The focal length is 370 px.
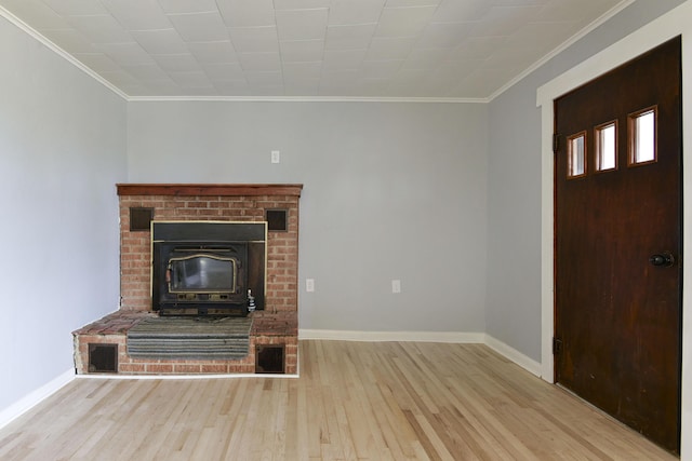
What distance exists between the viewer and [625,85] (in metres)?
2.00

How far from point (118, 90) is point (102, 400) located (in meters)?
2.48

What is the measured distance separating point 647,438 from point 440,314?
178cm

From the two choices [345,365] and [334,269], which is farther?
[334,269]

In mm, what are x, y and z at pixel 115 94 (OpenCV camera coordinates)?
(-1983, -1170, 3203)

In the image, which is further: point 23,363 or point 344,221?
point 344,221

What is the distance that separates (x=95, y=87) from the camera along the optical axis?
2900mm

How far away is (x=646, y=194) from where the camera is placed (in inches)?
73.8

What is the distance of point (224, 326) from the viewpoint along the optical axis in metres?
2.80

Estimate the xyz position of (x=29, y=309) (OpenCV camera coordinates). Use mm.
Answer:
(-1869, 466, 2203)

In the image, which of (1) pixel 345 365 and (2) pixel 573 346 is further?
(1) pixel 345 365

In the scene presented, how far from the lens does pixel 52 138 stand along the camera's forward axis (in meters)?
2.39

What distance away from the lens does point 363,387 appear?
248cm

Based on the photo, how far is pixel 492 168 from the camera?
3.40 m

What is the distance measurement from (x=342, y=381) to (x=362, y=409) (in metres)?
0.41

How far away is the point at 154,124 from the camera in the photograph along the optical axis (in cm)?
344

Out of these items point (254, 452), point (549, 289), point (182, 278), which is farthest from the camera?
point (182, 278)

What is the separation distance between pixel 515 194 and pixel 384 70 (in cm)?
143

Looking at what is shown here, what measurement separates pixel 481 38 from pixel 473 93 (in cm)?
102

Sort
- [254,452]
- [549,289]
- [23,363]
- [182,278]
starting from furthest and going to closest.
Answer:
[182,278] → [549,289] → [23,363] → [254,452]

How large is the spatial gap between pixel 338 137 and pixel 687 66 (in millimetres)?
2430

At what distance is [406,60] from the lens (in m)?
2.69

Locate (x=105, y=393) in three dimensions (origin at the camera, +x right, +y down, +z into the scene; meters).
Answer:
(-1.53, 1.04, 2.37)
